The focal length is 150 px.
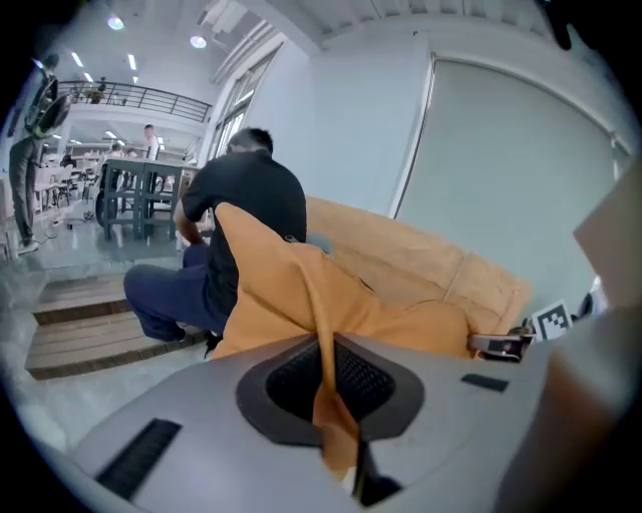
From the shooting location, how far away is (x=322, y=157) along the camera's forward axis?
96.2 cm

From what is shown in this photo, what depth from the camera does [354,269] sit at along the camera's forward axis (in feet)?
2.750

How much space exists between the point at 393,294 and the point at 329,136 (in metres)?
1.111

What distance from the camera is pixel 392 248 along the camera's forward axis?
716 millimetres

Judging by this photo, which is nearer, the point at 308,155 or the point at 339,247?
the point at 339,247

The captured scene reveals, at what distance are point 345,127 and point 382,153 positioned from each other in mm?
358

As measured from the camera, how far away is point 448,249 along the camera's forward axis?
1.879 ft

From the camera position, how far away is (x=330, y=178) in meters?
0.941

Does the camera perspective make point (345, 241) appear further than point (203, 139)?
No

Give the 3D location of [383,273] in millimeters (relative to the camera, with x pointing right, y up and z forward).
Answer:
(316, -88, 751)

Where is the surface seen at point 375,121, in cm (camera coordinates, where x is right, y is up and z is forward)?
(32.4, 82.7, 71.8)

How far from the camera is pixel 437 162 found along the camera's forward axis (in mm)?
699

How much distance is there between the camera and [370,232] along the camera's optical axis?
30.45 inches

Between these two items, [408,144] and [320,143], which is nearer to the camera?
[408,144]

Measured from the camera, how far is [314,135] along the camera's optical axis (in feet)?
3.230

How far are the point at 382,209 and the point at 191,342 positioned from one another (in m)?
1.365

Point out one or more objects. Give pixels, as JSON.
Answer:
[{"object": "pillow", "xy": [301, 300]}]

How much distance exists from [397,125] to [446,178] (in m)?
0.422
